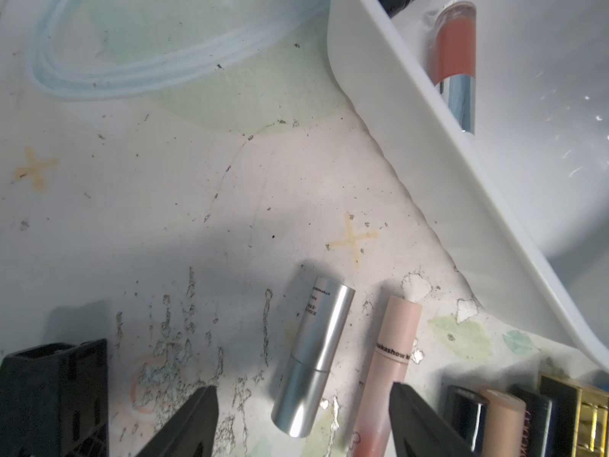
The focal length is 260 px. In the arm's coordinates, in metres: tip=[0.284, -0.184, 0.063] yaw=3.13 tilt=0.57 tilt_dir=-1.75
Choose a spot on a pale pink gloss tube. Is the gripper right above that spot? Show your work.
Pale pink gloss tube: at (391, 357)
Spot straight below the gripper: (294, 353)
Gap right in the image ≈ 0.053 m
Gap up in the image ≈ -0.003 m
Image right, in the arm's axes = (cos(yaw), sin(yaw)) = (cos(3.13), sin(3.13)) = (-1.000, 0.012)
Image up, in the arm's axes = (-sin(yaw), cos(yaw)) = (-0.012, -1.000)
Move = gap right · image right + gap up · image up = 0.053 · (-1.000, 0.012) + (-0.003) · (-0.012, -1.000) = (-0.053, 0.004) m
Goal = tip + move = (0.284, -0.184) + (-0.053, 0.004) = (0.231, -0.180) m
Length of the move = √((-0.053)² + 0.004²) = 0.053 m
Lined up (within 0.02 m)? 0.053 ≥ 0.02, so no
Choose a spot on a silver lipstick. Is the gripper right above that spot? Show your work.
Silver lipstick: at (329, 302)
Spot straight below the gripper: (294, 353)
Gap right in the image ≈ 0.018 m
Gap up in the image ≈ 0.025 m
Image right, in the arm's axes = (cos(yaw), sin(yaw)) = (cos(3.13), sin(3.13)) = (-1.000, 0.012)
Image up, in the arm's axes = (-sin(yaw), cos(yaw)) = (-0.012, -1.000)
Move = gap right · image right + gap up · image up = 0.018 · (-1.000, 0.012) + 0.025 · (-0.012, -1.000) = (-0.018, -0.025) m
Goal = tip + move = (0.284, -0.184) + (-0.018, -0.025) = (0.266, -0.209) m
Length of the move = √((-0.018)² + (-0.025)²) = 0.031 m
Lined up (within 0.02 m)? 0.031 ≥ 0.02, so no
